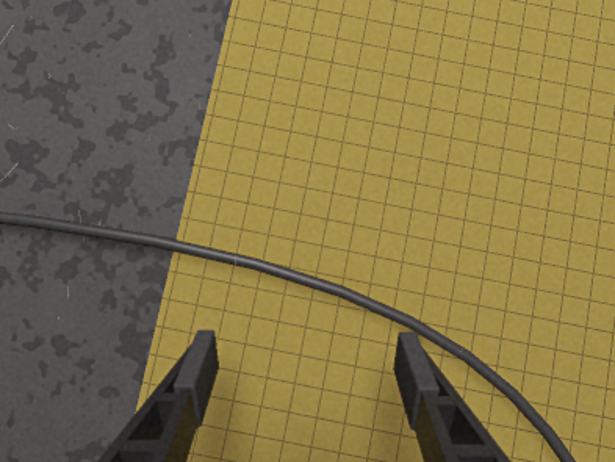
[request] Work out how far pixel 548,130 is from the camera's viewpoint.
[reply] 16.7 cm from the camera.
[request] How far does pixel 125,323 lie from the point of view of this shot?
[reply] It's 15.1 cm away.
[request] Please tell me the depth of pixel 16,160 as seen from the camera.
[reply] The camera is 15.9 cm from pixel 16,160.
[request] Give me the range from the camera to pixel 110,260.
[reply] Somewhere near 15.5 cm.
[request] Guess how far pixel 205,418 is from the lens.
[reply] I'd say 14.5 cm.
